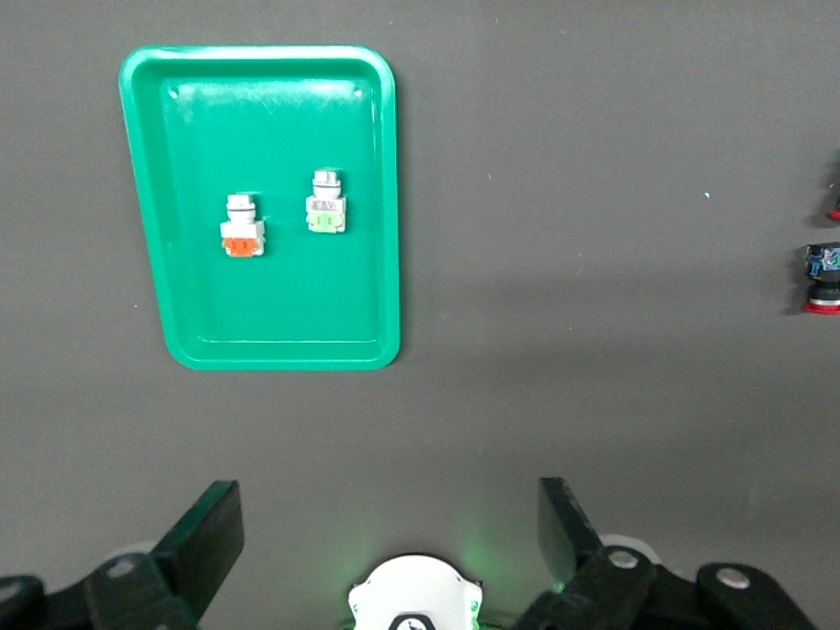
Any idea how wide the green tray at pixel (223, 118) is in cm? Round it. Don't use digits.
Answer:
twenty-seven centimetres
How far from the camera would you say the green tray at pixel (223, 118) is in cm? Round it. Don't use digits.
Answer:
fifty-two centimetres
